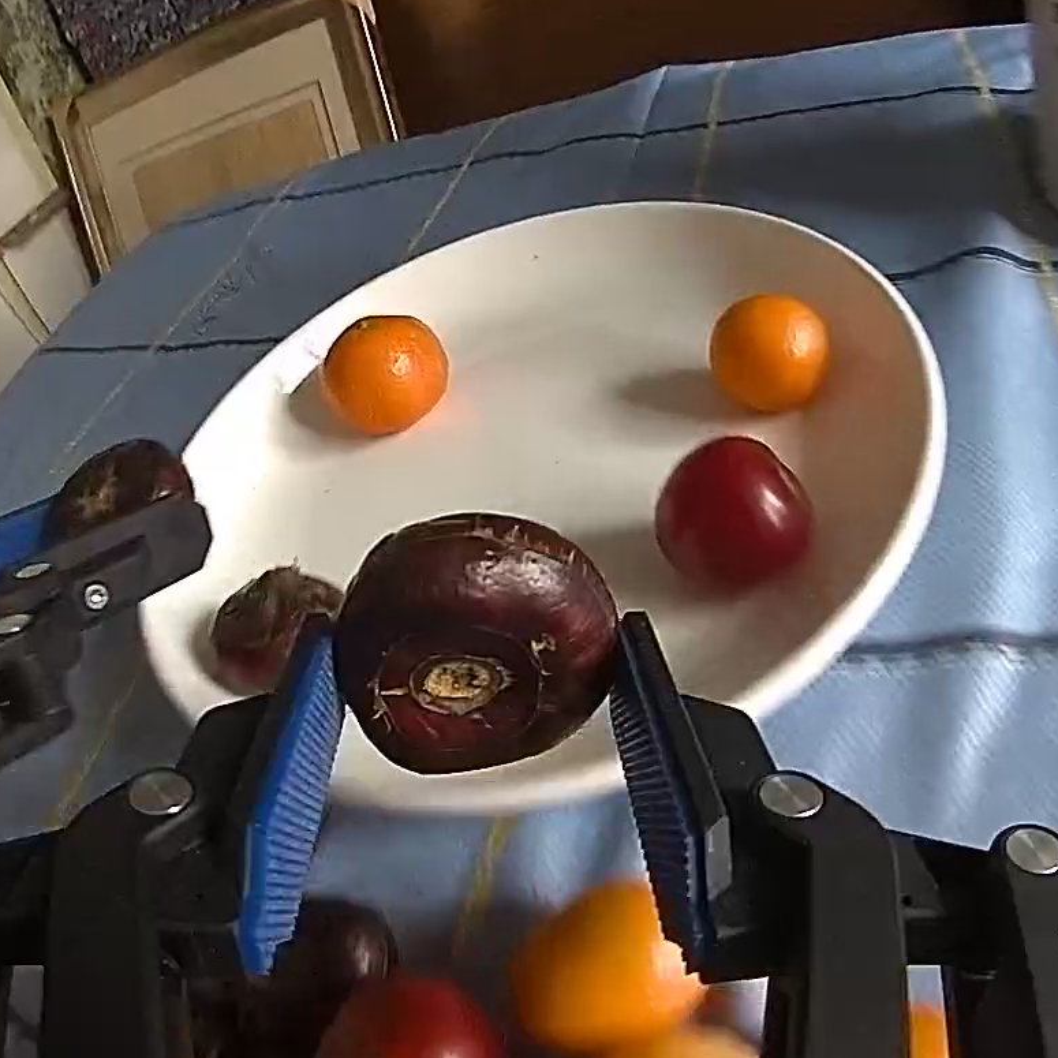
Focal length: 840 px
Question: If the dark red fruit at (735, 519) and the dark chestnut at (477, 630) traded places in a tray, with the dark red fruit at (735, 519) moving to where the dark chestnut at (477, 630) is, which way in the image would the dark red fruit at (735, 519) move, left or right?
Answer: left

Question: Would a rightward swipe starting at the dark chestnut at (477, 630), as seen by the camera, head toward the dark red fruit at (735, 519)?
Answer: yes

